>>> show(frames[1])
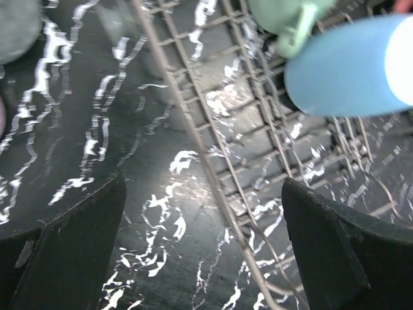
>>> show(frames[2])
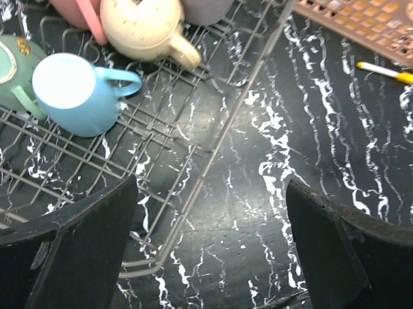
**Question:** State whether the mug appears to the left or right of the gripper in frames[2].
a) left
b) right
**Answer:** a

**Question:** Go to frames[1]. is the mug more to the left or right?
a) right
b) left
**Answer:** a

